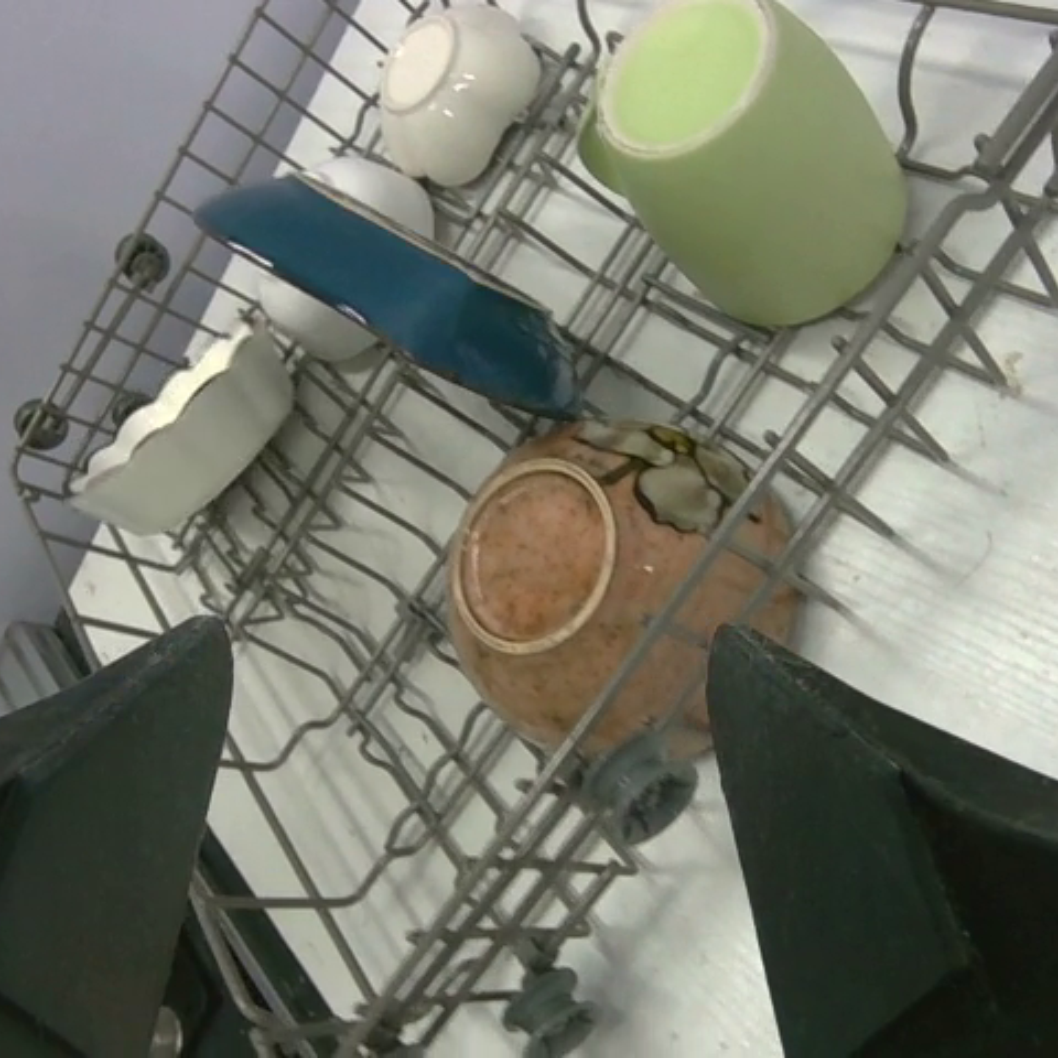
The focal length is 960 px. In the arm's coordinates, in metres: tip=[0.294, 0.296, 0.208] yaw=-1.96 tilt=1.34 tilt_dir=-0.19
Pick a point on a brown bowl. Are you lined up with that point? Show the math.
Brown bowl: pixel (607, 497)
Spot straight below the gripper: (904, 782)
Offset right in the image ≈ -0.052 m
Offset up in the image ≈ 0.084 m
Image right, in the arm's axes = (cos(yaw), sin(yaw)) = (cos(-1.96), sin(-1.96)) = (-0.379, -0.925)
Image up, in the arm's axes = (-sin(yaw), cos(yaw)) = (0.925, -0.379)
Move = offset right × image right + offset up × image up = -0.052 × (-0.379, -0.925) + 0.084 × (0.925, -0.379) = (0.097, 0.016) m
Target = tip + move = (0.294, 0.296) + (0.097, 0.016) = (0.391, 0.312) m
Length of the move = √(0.097² + 0.016²) = 0.098 m
Lined up (within 0.02 m)? 0.098 ≥ 0.02, so no
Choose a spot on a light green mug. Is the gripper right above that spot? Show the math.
Light green mug: pixel (730, 137)
Spot straight below the gripper: (904, 782)
Offset right in the image ≈ 0.015 m (measured parallel to the ground, though from here the point appears left of the landing spot)
Offset up in the image ≈ 0.166 m
Image right, in the arm's axes = (cos(yaw), sin(yaw)) = (cos(-1.96), sin(-1.96)) = (-0.379, -0.925)
Image up, in the arm's axes = (-sin(yaw), cos(yaw)) = (0.925, -0.379)
Move = offset right × image right + offset up × image up = 0.015 × (-0.379, -0.925) + 0.166 × (0.925, -0.379) = (0.148, -0.077) m
Target = tip + move = (0.294, 0.296) + (0.148, -0.077) = (0.442, 0.219) m
Length of the move = √(0.148² + (-0.077)²) = 0.167 m
Lined up (within 0.02 m)? 0.167 ≥ 0.02, so no
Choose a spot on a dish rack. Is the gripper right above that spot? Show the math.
Dish rack: pixel (437, 838)
Spot straight below the gripper: (904, 782)
Offset right in the image ≈ -0.189 m
Offset up in the image ≈ -0.006 m
Image right, in the arm's axes = (cos(yaw), sin(yaw)) = (cos(-1.96), sin(-1.96)) = (-0.379, -0.925)
Image up, in the arm's axes = (-sin(yaw), cos(yaw)) = (0.925, -0.379)
Move = offset right × image right + offset up × image up = -0.189 × (-0.379, -0.925) + (-0.006) × (0.925, -0.379) = (0.066, 0.177) m
Target = tip + move = (0.294, 0.296) + (0.066, 0.177) = (0.360, 0.473) m
Length of the move = √(0.066² + 0.177²) = 0.189 m
Lined up (within 0.02 m)? 0.189 ≥ 0.02, so no
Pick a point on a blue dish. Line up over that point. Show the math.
Blue dish: pixel (463, 325)
Spot straight below the gripper: (904, 782)
Offset right in the image ≈ -0.075 m
Offset up in the image ≈ 0.137 m
Image right, in the arm's axes = (cos(yaw), sin(yaw)) = (cos(-1.96), sin(-1.96)) = (-0.379, -0.925)
Image up, in the arm's axes = (-sin(yaw), cos(yaw)) = (0.925, -0.379)
Move = offset right × image right + offset up × image up = -0.075 × (-0.379, -0.925) + 0.137 × (0.925, -0.379) = (0.155, 0.017) m
Target = tip + move = (0.294, 0.296) + (0.155, 0.017) = (0.449, 0.313) m
Length of the move = √(0.155² + 0.017²) = 0.156 m
Already lined up (within 0.02 m)? 0.156 ≥ 0.02, so no
